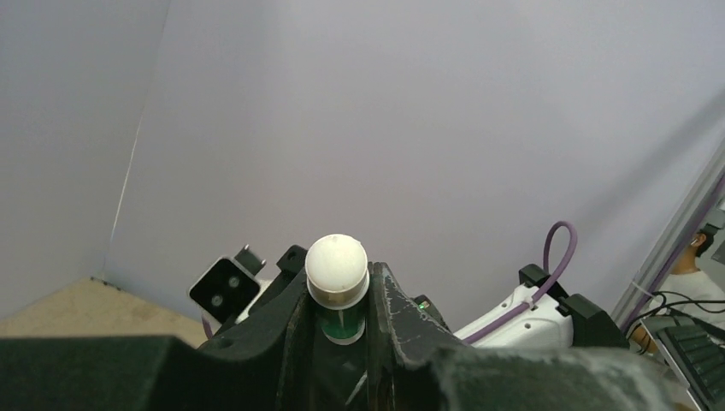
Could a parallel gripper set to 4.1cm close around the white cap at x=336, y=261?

Yes.

